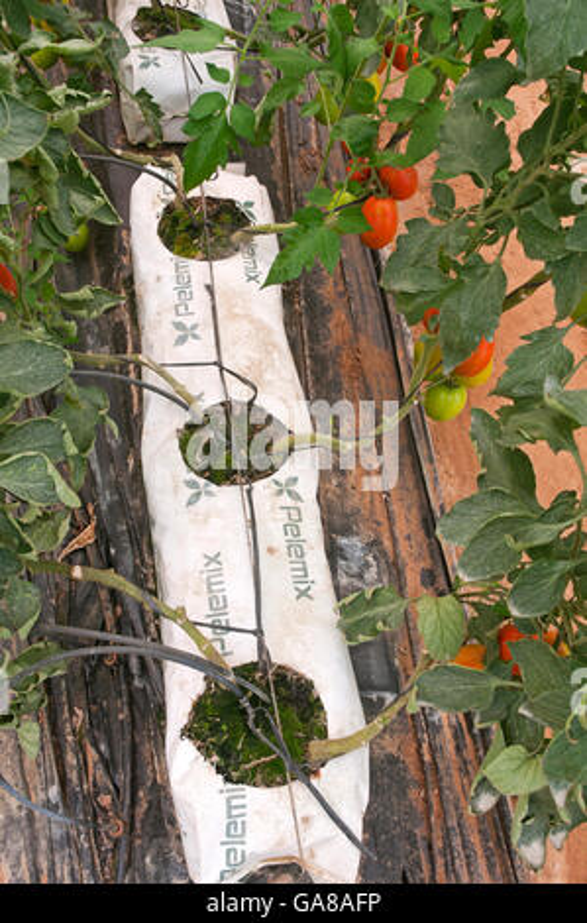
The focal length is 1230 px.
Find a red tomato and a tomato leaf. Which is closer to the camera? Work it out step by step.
Red tomato: at (505, 649), depth ~ 103.8 cm
Tomato leaf: at (456, 688), depth ~ 94.3 cm
Comparison: 94.3 < 103.8
Closer to the camera: tomato leaf
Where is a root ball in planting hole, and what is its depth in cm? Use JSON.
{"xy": [240, 739], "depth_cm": 107.8}
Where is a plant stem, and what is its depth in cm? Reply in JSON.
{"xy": [134, 594], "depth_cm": 108.8}
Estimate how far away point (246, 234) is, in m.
1.31
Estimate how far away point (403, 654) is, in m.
1.21
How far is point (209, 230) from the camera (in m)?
1.31
